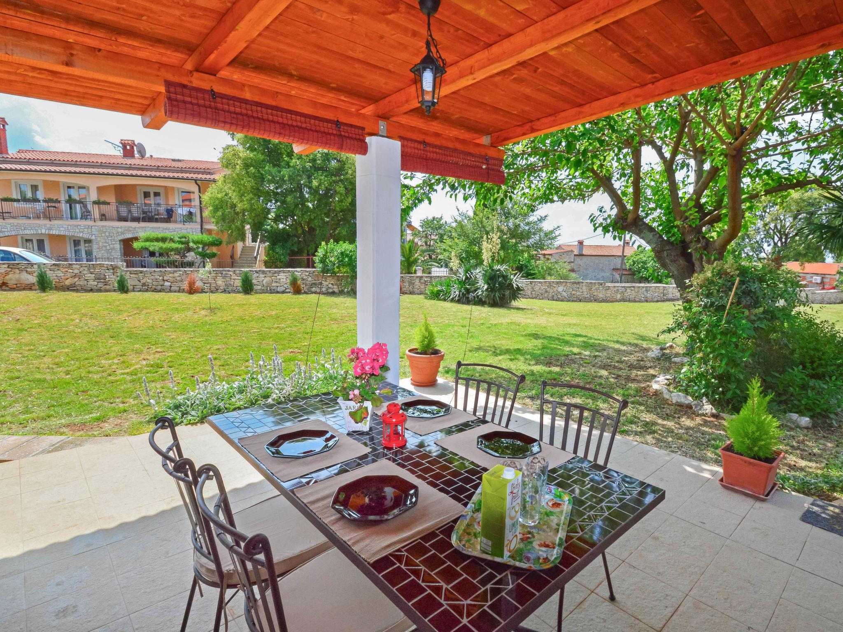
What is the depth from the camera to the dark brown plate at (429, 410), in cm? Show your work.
Edges: (400, 408), (451, 408)
Physical size across the line of sight ~ 26.7 cm
Size in the image = 451 - 400 = 51 px
Focal length ~ 420 px
Distance from the camera = focal length * physical size / size in the image = 420 * 26.7 / 51 = 219.9 cm
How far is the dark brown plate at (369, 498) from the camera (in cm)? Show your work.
Edges: (332, 498), (417, 498)
Physical size across the line of sight ~ 27.9 cm
Size in the image = 417 - 332 = 85 px
Distance from the camera = focal length * physical size / size in the image = 420 * 27.9 / 85 = 137.9 cm
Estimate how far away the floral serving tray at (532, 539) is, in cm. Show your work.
Edges: (451, 533), (567, 533)
Physical size across the line of sight ~ 33.4 cm
Size in the image = 567 - 451 = 116 px
Distance from the camera = focal length * physical size / size in the image = 420 * 33.4 / 116 = 120.9 cm
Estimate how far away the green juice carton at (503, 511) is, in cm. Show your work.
Edges: (502, 464), (499, 557)
Physical size across the line of sight ~ 24.7 cm
Size in the image = sqrt((502 - 499)**2 + (557 - 464)**2) = 93 px
Distance from the camera = focal length * physical size / size in the image = 420 * 24.7 / 93 = 111.5 cm
